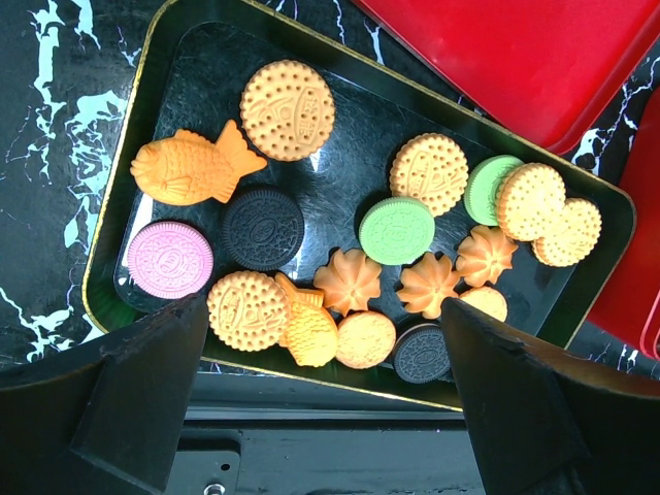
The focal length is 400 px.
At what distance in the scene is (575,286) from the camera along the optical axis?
289 mm

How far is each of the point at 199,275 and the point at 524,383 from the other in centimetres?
17.7

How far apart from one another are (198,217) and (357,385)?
14.2cm

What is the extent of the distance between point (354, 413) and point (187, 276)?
0.557ft

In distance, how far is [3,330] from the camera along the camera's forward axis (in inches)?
8.59

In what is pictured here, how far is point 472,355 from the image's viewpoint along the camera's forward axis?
119mm

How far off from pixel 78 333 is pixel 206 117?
143 millimetres

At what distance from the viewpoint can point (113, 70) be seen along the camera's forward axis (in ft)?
0.621

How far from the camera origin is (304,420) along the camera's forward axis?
0.294m

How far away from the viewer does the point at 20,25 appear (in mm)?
176

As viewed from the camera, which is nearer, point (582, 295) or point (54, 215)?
point (54, 215)

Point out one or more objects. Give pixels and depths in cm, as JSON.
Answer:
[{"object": "black tray", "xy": [356, 144], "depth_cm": 22.5}, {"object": "cookies", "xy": [397, 229], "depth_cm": 23.0}]

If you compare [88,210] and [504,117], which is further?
[504,117]

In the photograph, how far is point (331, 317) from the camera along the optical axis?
0.243m

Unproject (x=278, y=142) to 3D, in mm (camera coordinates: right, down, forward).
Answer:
(-27, -55, 203)

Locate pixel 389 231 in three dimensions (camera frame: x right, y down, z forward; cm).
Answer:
(3.3, -1.1, 23.1)

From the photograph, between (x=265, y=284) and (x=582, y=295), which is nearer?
(x=265, y=284)

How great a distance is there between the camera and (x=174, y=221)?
217mm
